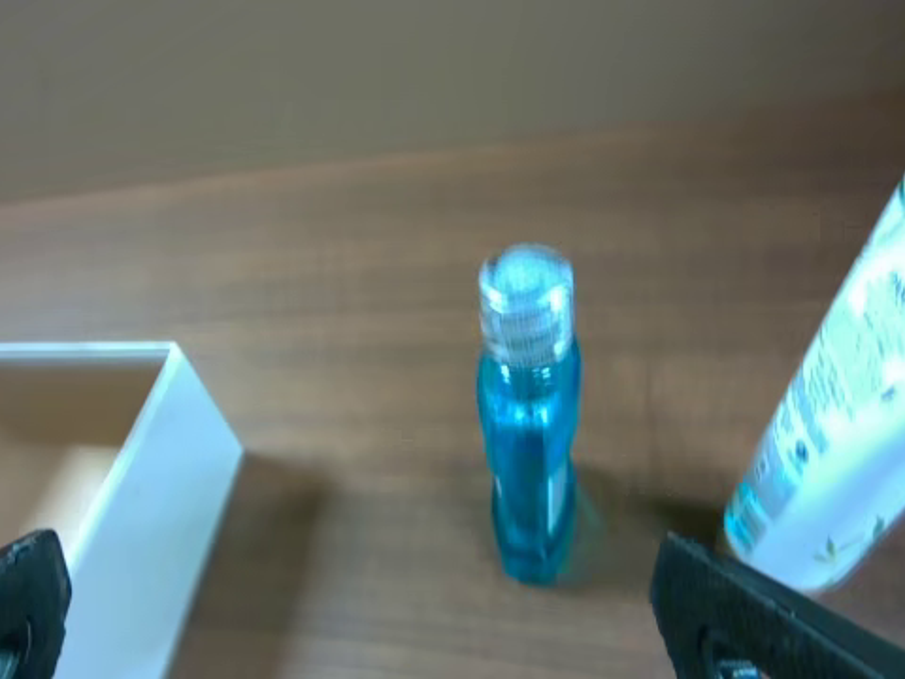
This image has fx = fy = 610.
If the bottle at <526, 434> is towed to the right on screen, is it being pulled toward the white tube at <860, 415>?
yes
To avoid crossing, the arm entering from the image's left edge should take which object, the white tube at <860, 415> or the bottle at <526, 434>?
the bottle
